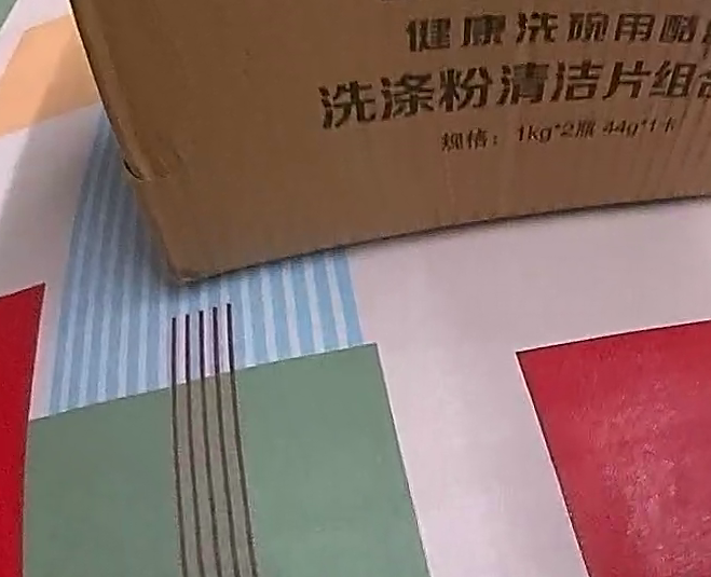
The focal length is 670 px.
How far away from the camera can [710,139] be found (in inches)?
7.26

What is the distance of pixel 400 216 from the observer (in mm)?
195

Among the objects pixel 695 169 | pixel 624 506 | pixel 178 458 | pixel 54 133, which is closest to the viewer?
pixel 624 506

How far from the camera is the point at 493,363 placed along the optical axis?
0.583 feet

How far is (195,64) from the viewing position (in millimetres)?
145

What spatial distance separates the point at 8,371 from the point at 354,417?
0.119 metres

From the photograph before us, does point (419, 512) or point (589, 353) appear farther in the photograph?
point (589, 353)

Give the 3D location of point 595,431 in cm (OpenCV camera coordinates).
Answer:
(6.2, 3.7, 16.2)

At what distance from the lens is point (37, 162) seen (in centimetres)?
26.8

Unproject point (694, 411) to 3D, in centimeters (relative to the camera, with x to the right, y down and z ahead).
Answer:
(9.2, 3.1, 16.2)

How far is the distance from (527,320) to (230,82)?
4.10 inches

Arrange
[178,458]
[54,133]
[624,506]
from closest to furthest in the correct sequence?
1. [624,506]
2. [178,458]
3. [54,133]

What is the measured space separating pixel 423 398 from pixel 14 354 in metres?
0.137

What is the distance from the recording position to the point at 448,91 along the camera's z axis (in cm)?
16.3

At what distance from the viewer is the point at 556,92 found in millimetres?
167

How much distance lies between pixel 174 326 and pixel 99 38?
0.306ft

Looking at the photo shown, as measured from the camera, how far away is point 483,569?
0.467 feet

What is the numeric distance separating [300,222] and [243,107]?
0.144ft

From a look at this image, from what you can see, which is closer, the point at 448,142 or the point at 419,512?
the point at 419,512

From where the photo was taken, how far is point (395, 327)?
0.189 metres

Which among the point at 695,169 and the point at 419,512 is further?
the point at 695,169

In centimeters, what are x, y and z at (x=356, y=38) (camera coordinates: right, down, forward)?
(-0.2, -5.8, 14.7)

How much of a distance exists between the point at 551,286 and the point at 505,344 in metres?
0.026
